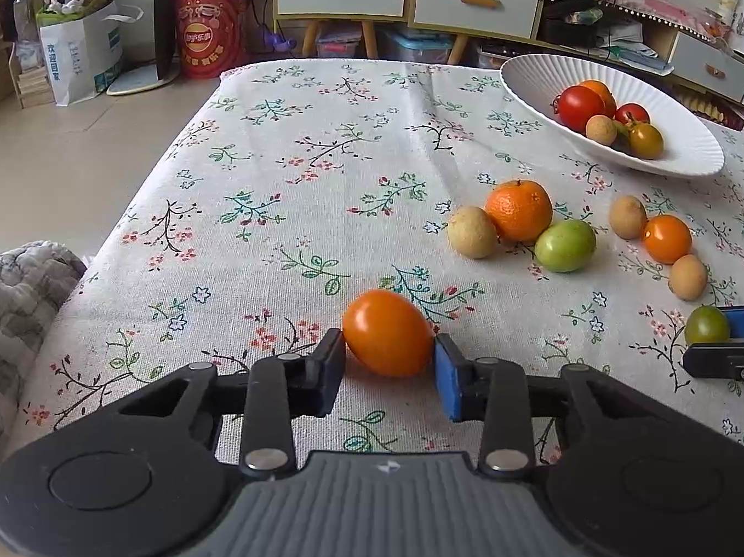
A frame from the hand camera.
<question>vertically in the picture, does the smooth oval orange tomato at 386,332 go down or up to reach the green tomato at 565,246?
(A) up
(B) down</question>
<answer>A</answer>
<question>Would the robot find the smooth oval orange tomato at 386,332 narrow enough for its fingers, which open to 2 centimeters?
(A) Yes
(B) No</question>
<answer>B</answer>
<question>To end up at the green tomato at 565,246, should the smooth oval orange tomato at 386,332 be nudged left or right?
(A) left
(B) right</question>
<answer>B</answer>
